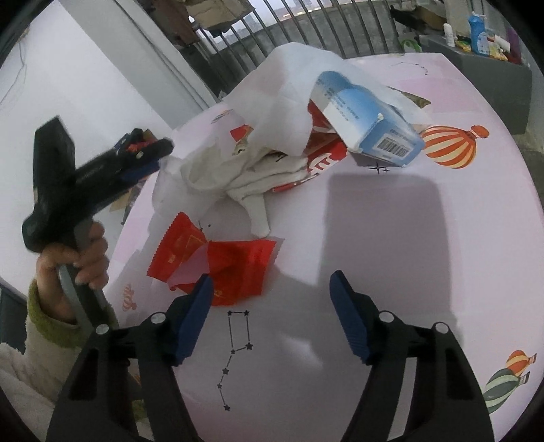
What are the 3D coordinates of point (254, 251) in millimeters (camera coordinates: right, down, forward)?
(-11, 21, 165)

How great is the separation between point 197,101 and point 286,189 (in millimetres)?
1254

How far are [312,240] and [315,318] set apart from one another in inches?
2.32

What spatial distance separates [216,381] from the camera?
0.130 metres

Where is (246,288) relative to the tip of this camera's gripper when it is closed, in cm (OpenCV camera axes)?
(-1.8, 1.2, 2.8)

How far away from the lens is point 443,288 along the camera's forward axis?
0.092 meters

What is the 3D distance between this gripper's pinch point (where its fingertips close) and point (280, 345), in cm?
4.6

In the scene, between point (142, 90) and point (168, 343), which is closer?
point (168, 343)

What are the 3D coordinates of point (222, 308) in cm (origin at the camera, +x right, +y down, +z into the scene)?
(-3.9, 7.0, 16.6)

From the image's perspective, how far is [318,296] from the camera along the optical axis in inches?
5.29

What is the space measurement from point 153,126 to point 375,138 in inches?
51.38

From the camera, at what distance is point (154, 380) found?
44 mm

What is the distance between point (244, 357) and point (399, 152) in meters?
0.193

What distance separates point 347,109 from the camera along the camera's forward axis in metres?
0.116

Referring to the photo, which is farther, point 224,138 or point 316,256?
point 224,138

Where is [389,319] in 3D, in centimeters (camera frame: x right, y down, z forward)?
(4.9, 3.8, 6.9)

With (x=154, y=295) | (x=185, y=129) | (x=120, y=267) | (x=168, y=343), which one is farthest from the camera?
(x=185, y=129)

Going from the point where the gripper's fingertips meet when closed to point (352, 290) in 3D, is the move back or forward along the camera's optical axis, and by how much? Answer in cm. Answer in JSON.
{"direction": "back", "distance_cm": 3.8}

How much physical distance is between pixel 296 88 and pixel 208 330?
0.207 metres

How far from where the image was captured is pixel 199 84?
98.8cm

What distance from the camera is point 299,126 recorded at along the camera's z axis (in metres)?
0.147

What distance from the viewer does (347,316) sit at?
0.083m

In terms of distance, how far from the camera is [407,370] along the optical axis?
8.0 cm

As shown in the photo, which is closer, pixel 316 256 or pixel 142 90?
pixel 316 256

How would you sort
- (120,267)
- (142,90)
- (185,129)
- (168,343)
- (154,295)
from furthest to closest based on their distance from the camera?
1. (142,90)
2. (185,129)
3. (120,267)
4. (154,295)
5. (168,343)

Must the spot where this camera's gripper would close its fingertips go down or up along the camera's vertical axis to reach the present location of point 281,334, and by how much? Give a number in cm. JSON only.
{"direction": "down", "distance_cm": 3.9}

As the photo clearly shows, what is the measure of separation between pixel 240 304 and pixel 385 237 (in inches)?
4.78
